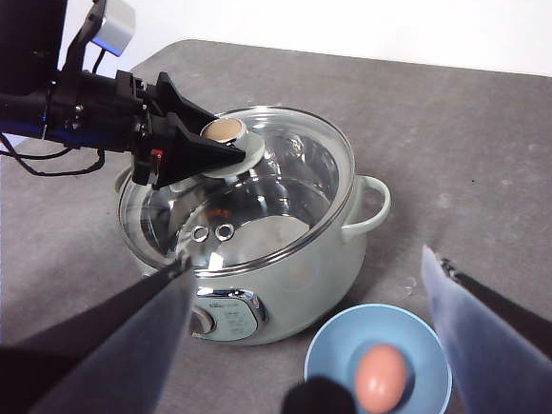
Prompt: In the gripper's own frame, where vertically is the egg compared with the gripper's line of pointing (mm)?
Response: 211 millimetres down

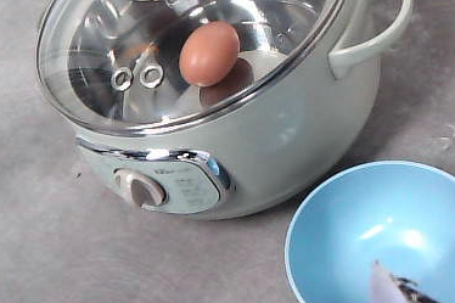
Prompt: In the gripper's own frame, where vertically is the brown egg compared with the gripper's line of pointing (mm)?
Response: 11 millimetres up

